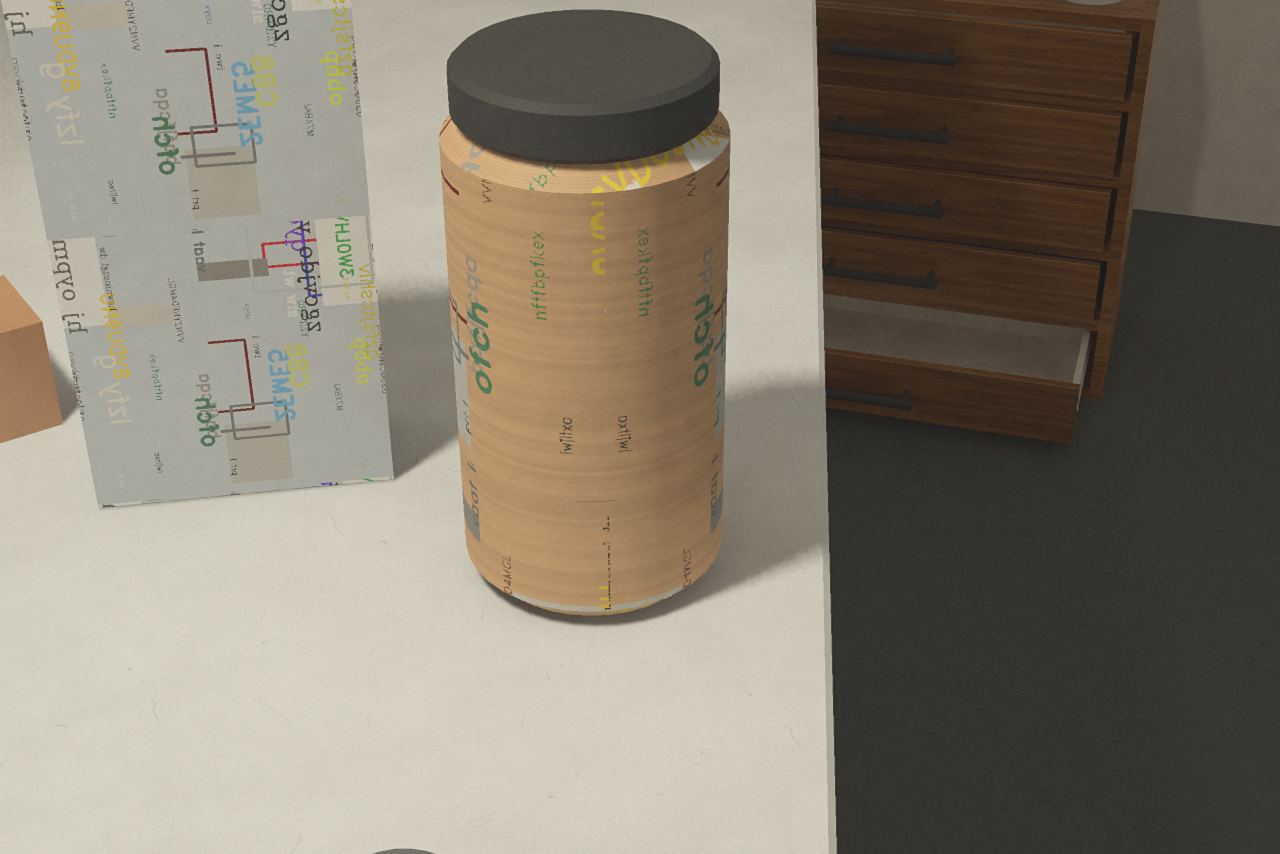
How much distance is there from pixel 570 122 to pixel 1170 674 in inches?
62.98

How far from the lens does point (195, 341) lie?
0.532 meters

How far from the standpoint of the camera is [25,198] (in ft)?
2.414

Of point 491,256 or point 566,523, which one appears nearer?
point 491,256

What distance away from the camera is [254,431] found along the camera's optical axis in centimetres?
55.1

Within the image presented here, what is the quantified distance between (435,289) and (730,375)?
0.118 m

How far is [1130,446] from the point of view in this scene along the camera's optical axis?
2258mm

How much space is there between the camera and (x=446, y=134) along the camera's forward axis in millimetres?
463

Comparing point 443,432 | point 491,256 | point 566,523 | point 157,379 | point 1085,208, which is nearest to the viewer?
point 491,256

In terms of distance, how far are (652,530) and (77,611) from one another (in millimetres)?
159

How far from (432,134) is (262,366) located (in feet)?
0.878

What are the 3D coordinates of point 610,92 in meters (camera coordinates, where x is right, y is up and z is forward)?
(-0.007, 0.077, 0.438)

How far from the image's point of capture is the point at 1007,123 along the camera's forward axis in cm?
218.6

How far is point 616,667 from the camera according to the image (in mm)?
494

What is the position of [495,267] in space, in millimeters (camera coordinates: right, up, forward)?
(-35, 38, 457)

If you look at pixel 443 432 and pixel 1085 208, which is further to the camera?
pixel 1085 208

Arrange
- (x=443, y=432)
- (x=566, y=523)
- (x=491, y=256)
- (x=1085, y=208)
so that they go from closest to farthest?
(x=491, y=256) → (x=566, y=523) → (x=443, y=432) → (x=1085, y=208)

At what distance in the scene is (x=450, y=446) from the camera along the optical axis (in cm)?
58.4

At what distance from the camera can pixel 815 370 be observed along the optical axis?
0.622 meters

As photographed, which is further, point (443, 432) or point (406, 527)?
point (443, 432)

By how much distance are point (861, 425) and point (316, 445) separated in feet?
5.844

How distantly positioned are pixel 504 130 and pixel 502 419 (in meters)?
0.078

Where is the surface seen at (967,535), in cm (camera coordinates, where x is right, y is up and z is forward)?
(36.3, -12.0, 210.6)
